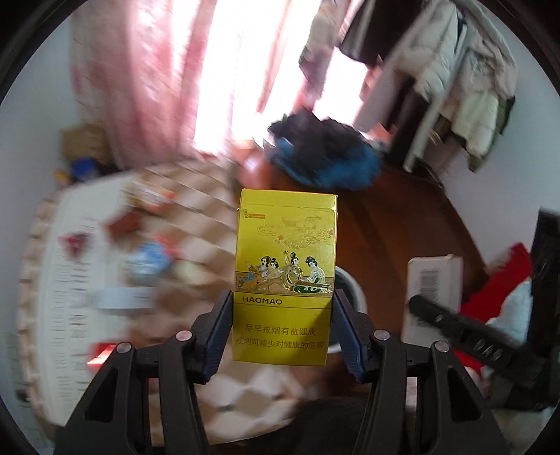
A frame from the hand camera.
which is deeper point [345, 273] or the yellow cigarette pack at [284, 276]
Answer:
point [345, 273]
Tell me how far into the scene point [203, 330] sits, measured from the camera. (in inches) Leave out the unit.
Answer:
3.2
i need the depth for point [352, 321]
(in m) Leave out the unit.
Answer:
0.087
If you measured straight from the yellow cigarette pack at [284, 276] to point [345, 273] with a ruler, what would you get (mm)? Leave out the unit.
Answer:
529
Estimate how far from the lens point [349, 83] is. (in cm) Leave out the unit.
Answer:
100.6
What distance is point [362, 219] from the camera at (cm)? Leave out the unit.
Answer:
111.0
